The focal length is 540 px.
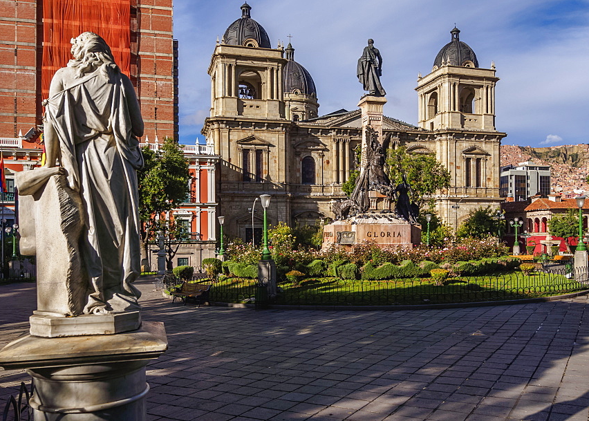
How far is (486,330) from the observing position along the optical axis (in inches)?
411

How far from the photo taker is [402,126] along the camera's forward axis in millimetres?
53797

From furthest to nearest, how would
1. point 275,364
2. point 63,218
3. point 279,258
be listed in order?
point 279,258 → point 275,364 → point 63,218

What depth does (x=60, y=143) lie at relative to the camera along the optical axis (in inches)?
138

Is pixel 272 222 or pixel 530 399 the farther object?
pixel 272 222

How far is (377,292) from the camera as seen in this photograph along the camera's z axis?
15.3 meters

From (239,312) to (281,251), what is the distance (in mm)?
7207

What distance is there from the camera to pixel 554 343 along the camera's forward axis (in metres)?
9.12

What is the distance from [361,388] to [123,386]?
408 cm

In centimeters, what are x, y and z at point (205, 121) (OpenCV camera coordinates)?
(-778, -783, 4745)

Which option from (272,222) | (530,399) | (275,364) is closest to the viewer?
(530,399)

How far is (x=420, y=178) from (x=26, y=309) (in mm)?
29005

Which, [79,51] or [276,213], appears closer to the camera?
[79,51]

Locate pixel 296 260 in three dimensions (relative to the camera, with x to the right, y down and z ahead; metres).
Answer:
(0.09, 1.84, 19.70)

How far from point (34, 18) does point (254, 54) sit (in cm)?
1721

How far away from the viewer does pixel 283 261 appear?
63.9 feet

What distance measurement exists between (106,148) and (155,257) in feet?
119

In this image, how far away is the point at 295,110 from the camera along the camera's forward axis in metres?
60.2

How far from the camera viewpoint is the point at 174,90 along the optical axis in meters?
56.0

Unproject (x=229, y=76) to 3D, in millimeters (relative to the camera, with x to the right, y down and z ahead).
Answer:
(-5572, -11588, 46558)

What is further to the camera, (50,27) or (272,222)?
(272,222)

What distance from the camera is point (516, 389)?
654 centimetres

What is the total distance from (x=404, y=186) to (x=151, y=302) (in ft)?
40.1
